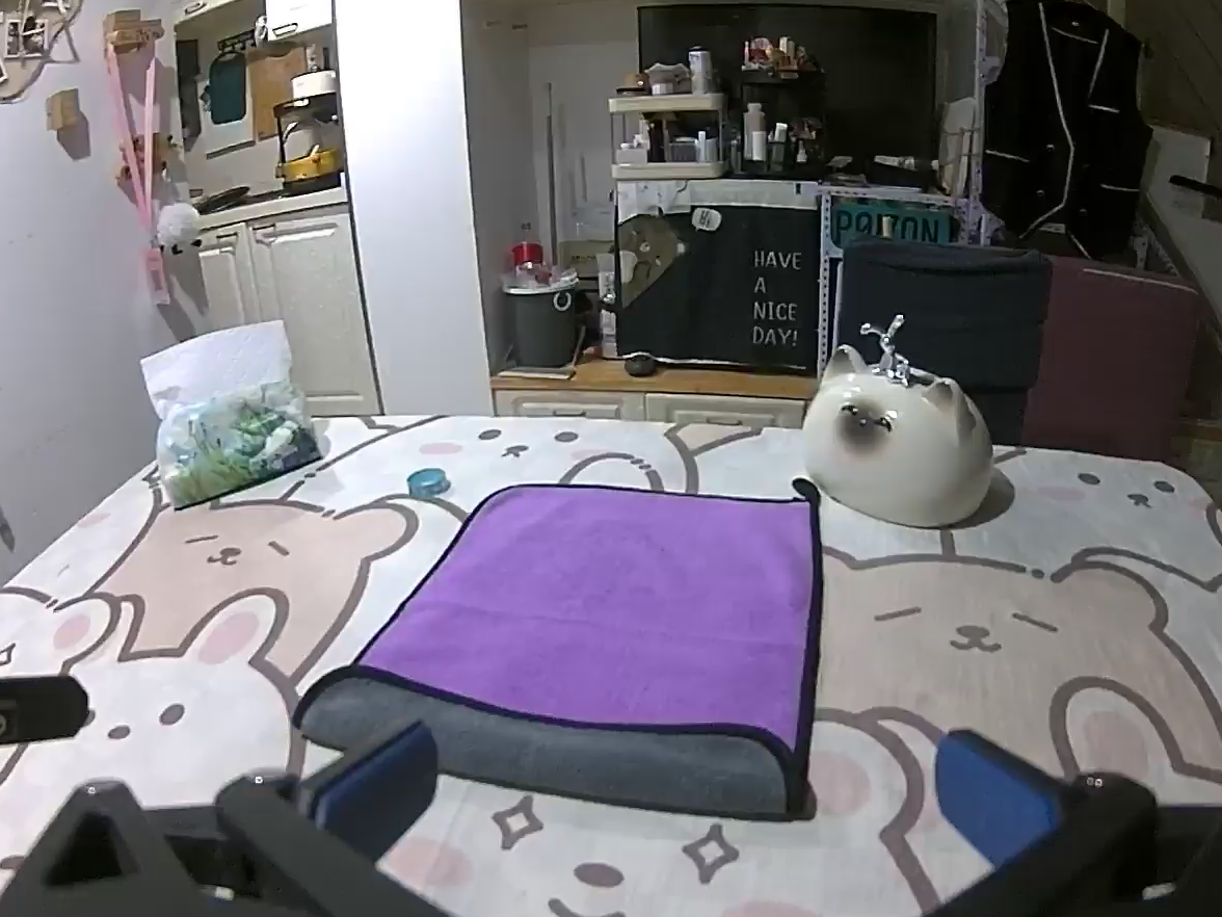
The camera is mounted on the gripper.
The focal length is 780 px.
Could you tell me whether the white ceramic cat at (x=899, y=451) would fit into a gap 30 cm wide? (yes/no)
Yes.
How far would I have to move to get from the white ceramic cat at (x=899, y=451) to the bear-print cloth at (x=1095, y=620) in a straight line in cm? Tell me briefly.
About 20.3 cm apart.
